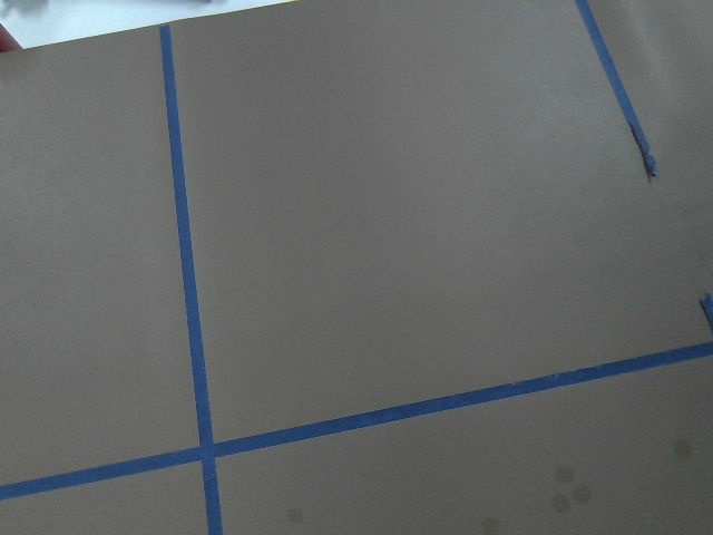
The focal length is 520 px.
which is nearer, the point at (64,243) or the point at (527,501)
The point at (527,501).
What is the direct line distance between the point at (148,87) and the point at (193,426)? In centimeters, please.
~30.8 cm.
From where this photo was taken, how far away is the point at (680,322)? In centimeters, please.
~40.4 cm.
Please report the distance between the lens and the point at (148,87). In centimeters, please.
~47.9 cm.
Depth of the point at (193,426) from the viewer? In centimeters, please.
~39.0 cm.
depth from camera for the point at (52,367)
In centimeters, please.
~40.6 cm.
